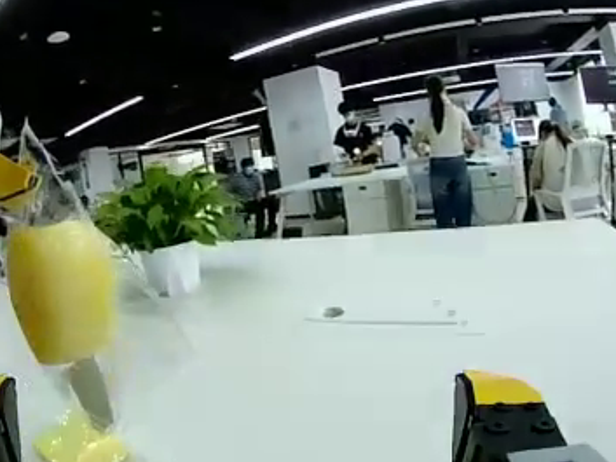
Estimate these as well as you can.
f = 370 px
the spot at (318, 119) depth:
5.44 metres.
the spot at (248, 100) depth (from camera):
5.73 metres.
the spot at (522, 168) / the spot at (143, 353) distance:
3.36 metres.
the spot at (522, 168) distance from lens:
2.93 metres.
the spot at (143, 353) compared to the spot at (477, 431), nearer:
The spot at (477, 431).
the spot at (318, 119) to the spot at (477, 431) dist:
5.64 metres.
